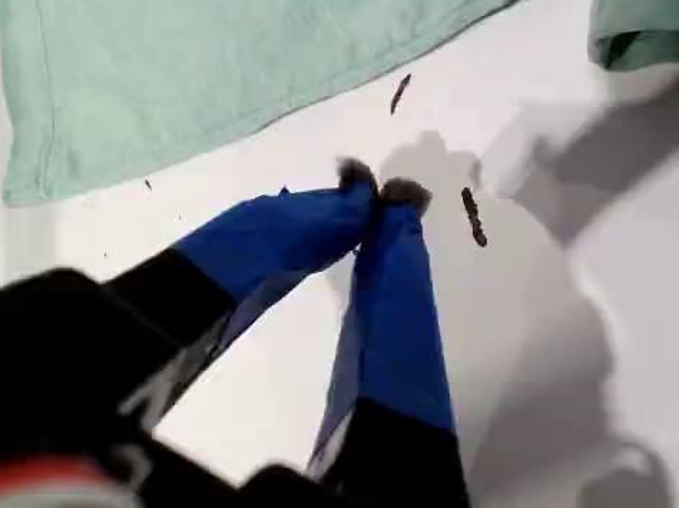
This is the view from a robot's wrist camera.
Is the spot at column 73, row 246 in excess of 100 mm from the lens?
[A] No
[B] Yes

B

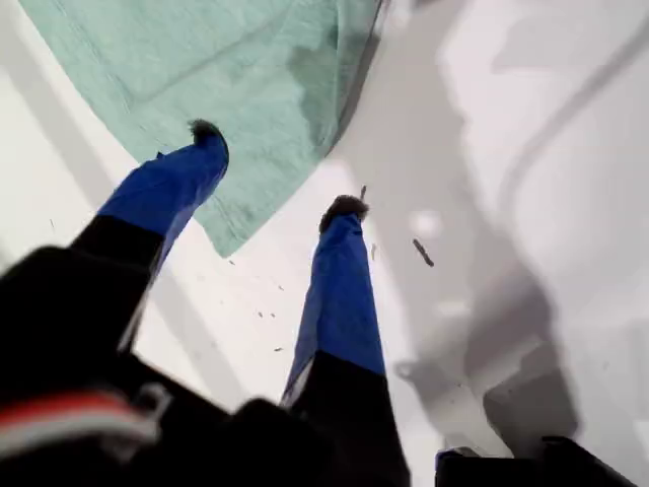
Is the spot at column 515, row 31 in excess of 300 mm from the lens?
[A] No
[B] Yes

A

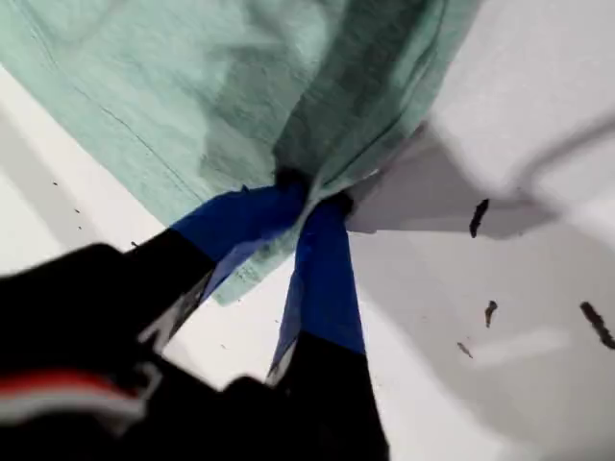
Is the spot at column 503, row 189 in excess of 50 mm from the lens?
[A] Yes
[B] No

A

